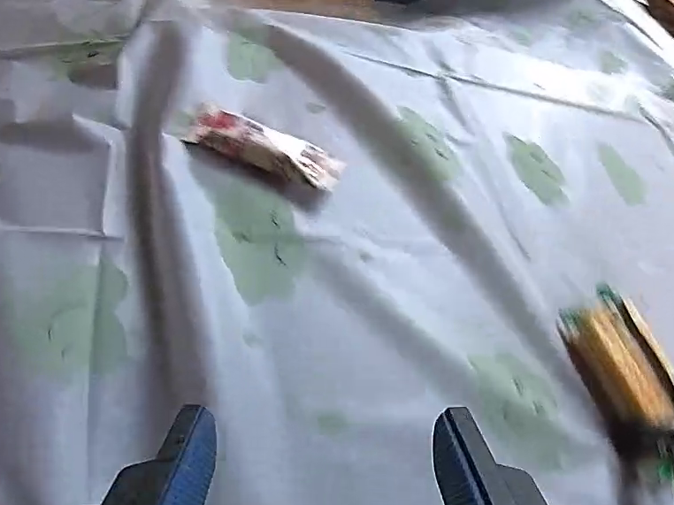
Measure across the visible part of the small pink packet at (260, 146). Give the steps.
True size ≈ 8.7 cm
Opposite edges: (193, 118), (337, 180)
Size in pixels = √((337 - 193)² + (180 - 118)²) = 157 px
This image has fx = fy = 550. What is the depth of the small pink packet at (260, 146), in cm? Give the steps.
Distance from the camera = focal length · true size / size in pixels = 550 · 8.7 / 157 = 30.5 cm
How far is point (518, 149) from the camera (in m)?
0.365
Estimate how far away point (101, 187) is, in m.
0.258
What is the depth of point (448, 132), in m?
0.348
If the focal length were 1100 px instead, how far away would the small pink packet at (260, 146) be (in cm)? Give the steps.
Distance from the camera = focal length · true size / size in pixels = 1100 · 8.7 / 157 = 61.0 cm
